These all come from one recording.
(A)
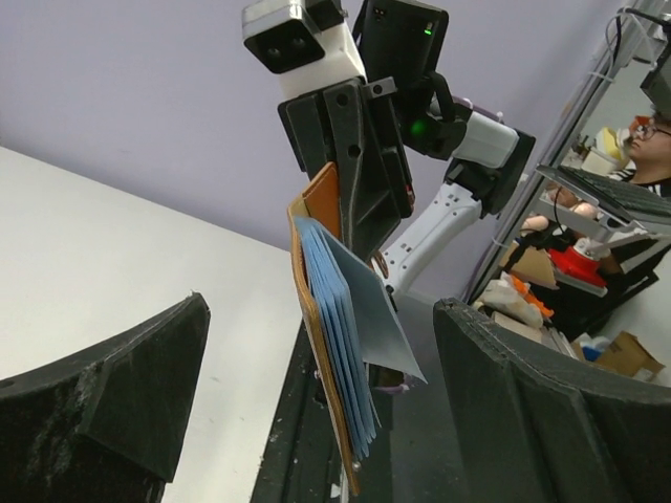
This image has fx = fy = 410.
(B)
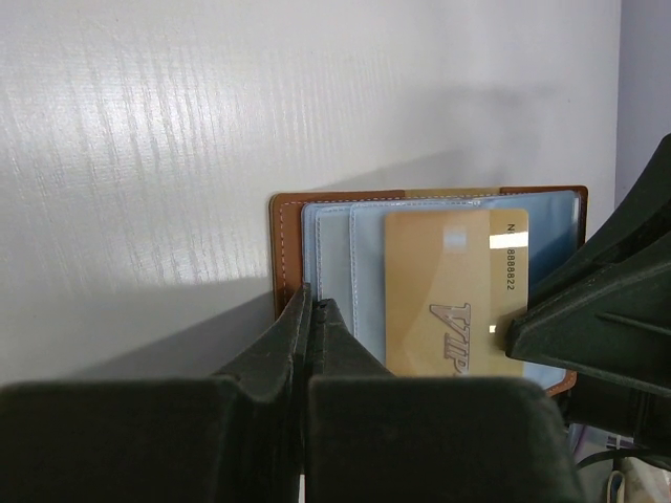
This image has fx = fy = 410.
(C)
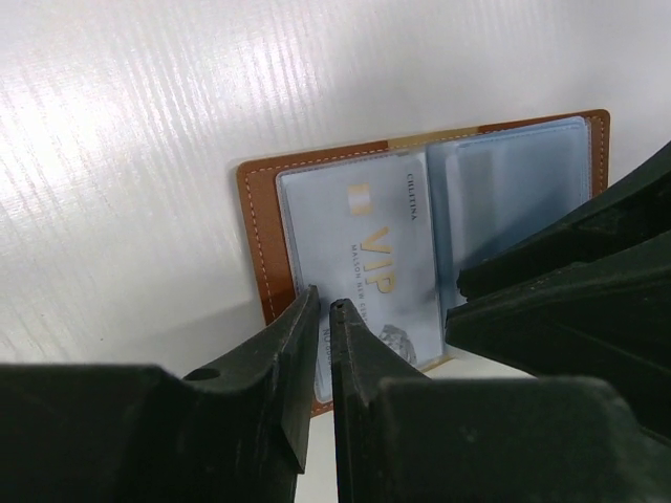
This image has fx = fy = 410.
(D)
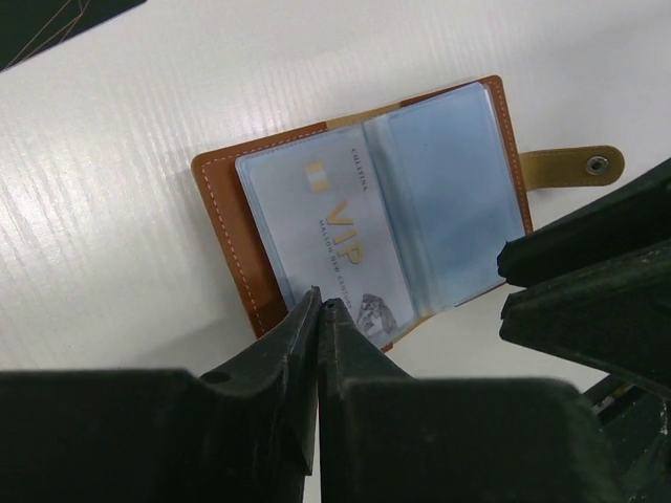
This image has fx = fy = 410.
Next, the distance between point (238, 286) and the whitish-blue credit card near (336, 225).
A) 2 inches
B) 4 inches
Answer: A
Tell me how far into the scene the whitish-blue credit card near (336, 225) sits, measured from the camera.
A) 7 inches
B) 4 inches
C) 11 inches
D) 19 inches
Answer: A
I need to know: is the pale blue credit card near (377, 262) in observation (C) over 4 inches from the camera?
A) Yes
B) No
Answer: A
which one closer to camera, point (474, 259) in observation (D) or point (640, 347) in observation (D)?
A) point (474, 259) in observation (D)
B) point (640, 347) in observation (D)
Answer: B
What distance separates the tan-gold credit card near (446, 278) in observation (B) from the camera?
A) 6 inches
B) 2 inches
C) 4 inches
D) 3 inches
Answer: A
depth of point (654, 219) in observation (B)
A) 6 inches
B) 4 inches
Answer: A
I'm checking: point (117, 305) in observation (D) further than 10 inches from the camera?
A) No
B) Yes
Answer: A
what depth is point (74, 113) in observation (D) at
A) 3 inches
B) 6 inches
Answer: B
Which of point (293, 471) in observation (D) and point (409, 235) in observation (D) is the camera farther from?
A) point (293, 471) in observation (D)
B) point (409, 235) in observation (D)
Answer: B
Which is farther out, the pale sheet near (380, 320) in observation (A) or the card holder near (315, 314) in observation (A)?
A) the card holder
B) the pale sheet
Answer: B
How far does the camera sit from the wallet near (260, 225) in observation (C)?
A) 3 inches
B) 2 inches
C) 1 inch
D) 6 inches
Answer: D
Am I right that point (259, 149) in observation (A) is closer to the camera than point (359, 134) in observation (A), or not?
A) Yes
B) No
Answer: B
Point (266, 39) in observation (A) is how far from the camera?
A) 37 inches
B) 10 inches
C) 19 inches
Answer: B
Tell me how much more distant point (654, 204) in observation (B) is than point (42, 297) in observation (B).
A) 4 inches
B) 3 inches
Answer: B
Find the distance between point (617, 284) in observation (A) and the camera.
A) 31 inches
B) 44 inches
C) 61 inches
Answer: C
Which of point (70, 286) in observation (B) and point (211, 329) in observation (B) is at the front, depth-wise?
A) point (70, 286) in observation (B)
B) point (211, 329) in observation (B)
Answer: A
